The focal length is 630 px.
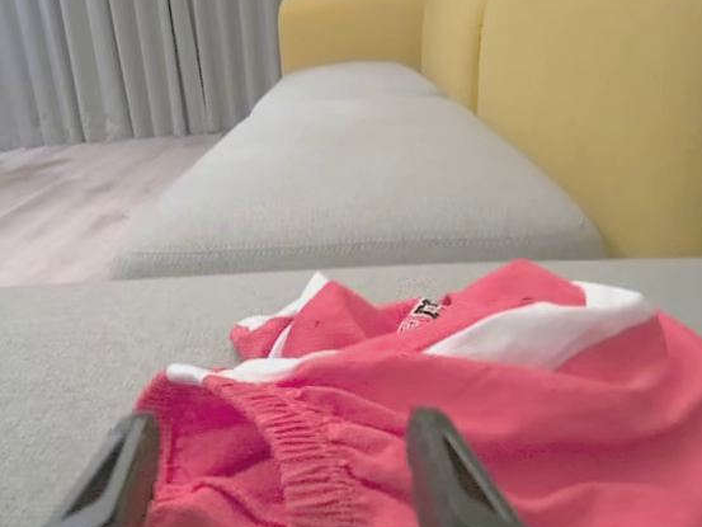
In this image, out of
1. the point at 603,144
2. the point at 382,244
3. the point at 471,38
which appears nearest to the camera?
the point at 382,244

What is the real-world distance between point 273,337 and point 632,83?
0.628 meters

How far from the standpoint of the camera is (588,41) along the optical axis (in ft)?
3.000

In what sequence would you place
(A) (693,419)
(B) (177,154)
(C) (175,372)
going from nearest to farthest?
(C) (175,372) < (A) (693,419) < (B) (177,154)

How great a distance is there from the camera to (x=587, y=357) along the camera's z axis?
255mm

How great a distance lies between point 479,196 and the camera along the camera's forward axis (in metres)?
0.743

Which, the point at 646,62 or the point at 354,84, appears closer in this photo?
the point at 646,62

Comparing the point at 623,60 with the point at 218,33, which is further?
the point at 218,33

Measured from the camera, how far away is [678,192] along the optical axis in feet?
2.161

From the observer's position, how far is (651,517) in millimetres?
185

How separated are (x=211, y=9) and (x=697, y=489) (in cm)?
387.9

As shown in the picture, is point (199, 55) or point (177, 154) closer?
point (177, 154)

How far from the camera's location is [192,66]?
3.769 meters

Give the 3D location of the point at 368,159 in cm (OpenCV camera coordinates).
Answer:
(2.1, -13.8, 89.7)

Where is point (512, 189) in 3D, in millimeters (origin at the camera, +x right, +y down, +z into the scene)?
(184, -81, 778)

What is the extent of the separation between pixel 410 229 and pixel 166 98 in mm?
3457

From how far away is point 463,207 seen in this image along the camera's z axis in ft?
2.374

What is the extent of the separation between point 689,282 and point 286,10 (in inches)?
114.35

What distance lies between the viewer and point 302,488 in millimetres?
148

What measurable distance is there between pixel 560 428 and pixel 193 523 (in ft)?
0.400

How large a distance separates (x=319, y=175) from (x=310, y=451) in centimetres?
69.5

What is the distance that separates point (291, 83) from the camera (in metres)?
2.363

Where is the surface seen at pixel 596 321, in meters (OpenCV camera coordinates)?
(0.097, 0.024, 0.261)
